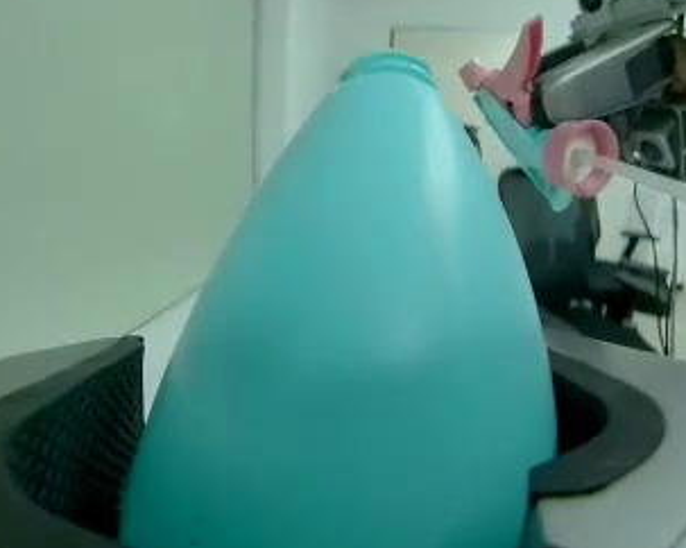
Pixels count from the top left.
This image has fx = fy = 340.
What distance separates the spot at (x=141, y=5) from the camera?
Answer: About 80 centimeters.
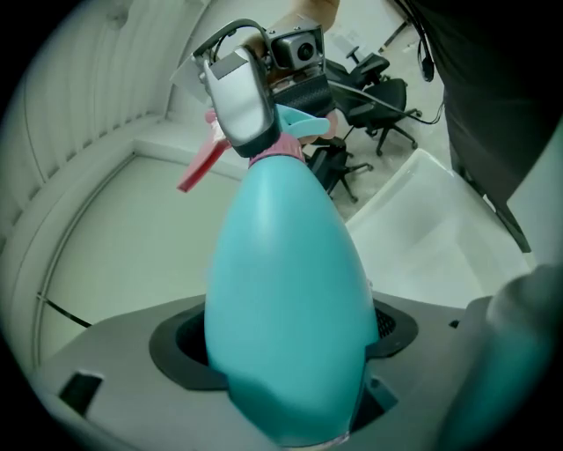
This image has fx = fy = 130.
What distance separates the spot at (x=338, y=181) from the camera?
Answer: About 158 centimeters.
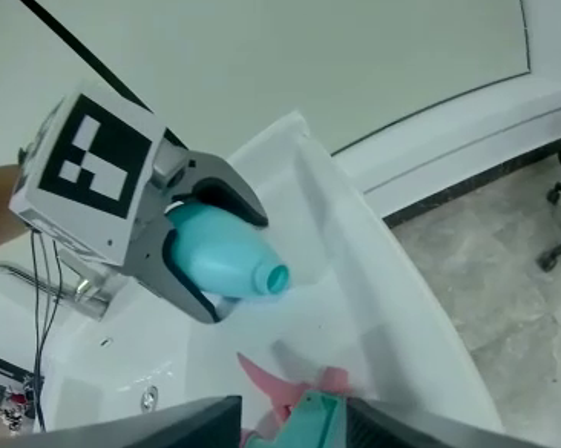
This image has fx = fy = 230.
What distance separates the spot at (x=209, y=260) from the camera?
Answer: About 17 centimeters.
